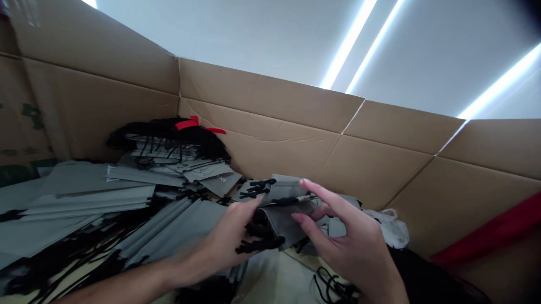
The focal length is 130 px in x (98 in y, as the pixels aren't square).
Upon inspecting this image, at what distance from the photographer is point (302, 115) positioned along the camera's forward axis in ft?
1.749

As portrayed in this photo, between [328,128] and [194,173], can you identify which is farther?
[328,128]

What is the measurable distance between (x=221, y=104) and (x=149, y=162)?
0.387 m

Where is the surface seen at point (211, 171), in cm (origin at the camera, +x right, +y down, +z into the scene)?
(-21.2, 9.2, 48.6)

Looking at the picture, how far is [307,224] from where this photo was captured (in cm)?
17.2

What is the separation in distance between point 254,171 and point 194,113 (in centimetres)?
45.6

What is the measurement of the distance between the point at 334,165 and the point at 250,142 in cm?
40.4

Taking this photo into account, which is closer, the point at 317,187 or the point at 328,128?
the point at 317,187

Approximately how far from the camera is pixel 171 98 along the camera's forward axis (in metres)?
0.512

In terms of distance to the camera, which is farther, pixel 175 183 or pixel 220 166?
pixel 220 166

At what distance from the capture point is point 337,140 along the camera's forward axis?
1.831 feet

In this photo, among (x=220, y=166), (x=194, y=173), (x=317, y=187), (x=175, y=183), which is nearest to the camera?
(x=317, y=187)

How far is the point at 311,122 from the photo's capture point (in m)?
0.541

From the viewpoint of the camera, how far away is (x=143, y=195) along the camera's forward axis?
1.104 feet

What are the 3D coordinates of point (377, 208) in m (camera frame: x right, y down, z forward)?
(0.513, 0.351, 0.627)

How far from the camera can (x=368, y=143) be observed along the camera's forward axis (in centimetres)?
54.0

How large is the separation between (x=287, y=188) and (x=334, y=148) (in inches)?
16.98

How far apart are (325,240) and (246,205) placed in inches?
4.41

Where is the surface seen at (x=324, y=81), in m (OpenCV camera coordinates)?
(0.252, -0.430, 0.602)

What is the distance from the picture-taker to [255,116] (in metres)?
0.564

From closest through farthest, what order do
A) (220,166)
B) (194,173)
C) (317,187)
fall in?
1. (317,187)
2. (194,173)
3. (220,166)

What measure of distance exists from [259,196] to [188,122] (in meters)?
0.523

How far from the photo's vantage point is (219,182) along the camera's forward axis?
505 mm
